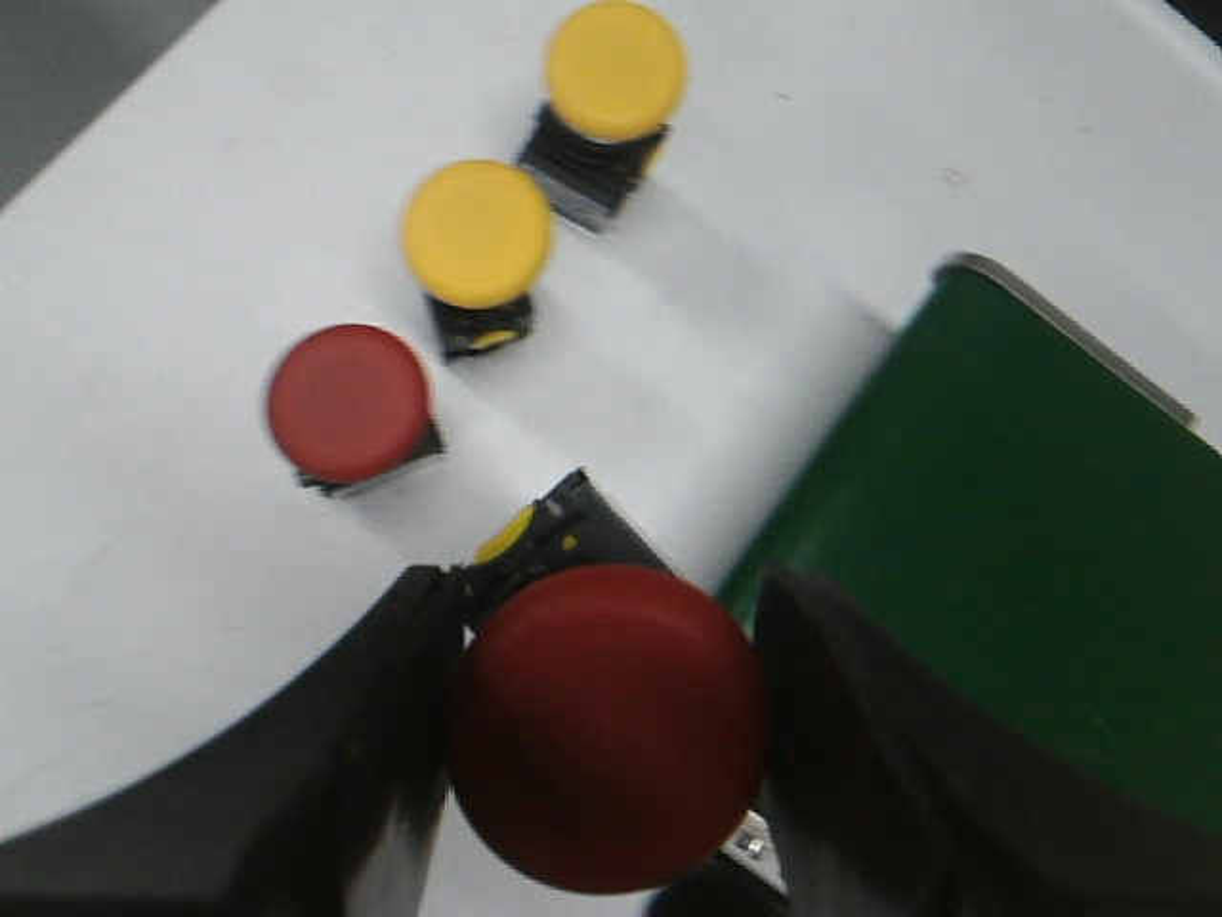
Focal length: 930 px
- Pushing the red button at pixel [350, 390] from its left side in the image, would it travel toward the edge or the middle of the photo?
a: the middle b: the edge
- a
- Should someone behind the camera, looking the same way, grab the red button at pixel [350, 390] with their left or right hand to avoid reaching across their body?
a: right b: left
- b
